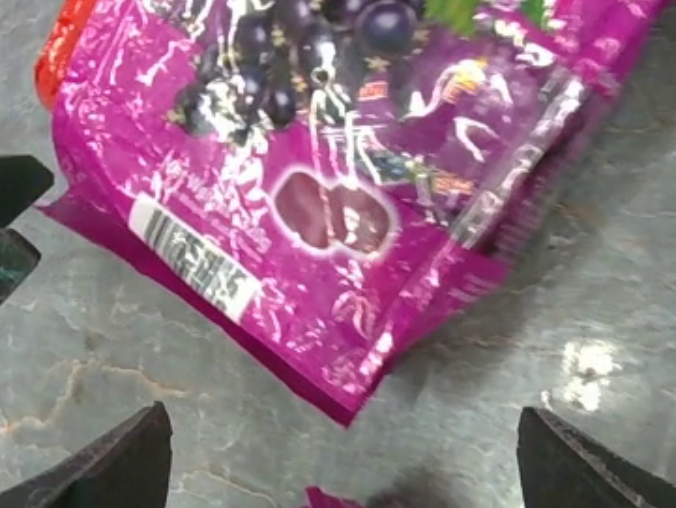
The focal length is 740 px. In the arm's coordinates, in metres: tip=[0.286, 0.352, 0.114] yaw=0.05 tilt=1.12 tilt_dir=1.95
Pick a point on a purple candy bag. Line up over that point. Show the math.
Purple candy bag: pixel (326, 74)
Going straight down, the gripper lands at: (523, 430)
Error right in the image ~ -0.019 m
Error up in the image ~ 0.092 m
Image right, in the arm's axes = (cos(yaw), sin(yaw)) = (cos(0.05), sin(0.05)) = (0.999, 0.050)
Image up, in the arm's axes = (-sin(yaw), cos(yaw)) = (-0.050, 0.999)
Move = error right * image right + error up * image up = -0.019 * (0.999, 0.050) + 0.092 * (-0.050, 0.999) = (-0.024, 0.091) m
Goal = tip + move = (0.286, 0.352) + (-0.024, 0.091) = (0.262, 0.443) m
Length of the move = sqrt((-0.024)**2 + 0.091**2) = 0.094 m
Lined up to begin with (within 0.02 m)? 0.094 >= 0.02, so no
